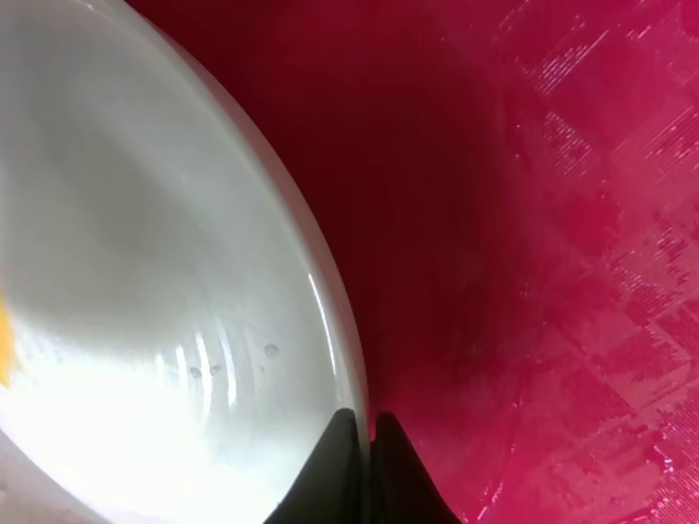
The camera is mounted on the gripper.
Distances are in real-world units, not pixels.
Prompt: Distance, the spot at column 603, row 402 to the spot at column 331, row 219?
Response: 2.4 inches

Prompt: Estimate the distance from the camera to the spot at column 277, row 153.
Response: 3.6 inches

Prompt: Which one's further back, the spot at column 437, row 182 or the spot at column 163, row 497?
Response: the spot at column 163, row 497

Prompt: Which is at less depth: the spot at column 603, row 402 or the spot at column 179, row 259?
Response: the spot at column 603, row 402

